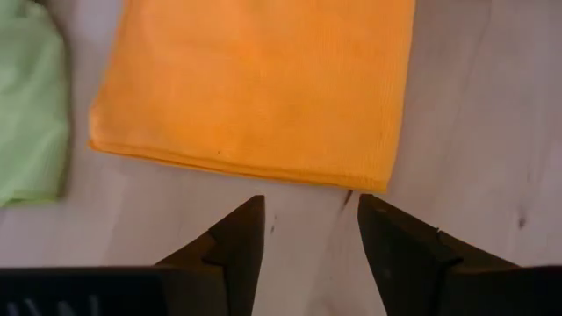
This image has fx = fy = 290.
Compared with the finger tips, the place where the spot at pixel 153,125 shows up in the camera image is higher.
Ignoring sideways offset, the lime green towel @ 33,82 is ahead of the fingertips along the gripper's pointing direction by 0.112m.
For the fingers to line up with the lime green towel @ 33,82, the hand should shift 0.190m left.
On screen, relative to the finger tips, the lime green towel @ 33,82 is higher.
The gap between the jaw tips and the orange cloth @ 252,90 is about 0.098m.
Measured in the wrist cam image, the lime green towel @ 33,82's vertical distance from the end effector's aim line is 0.039m up.
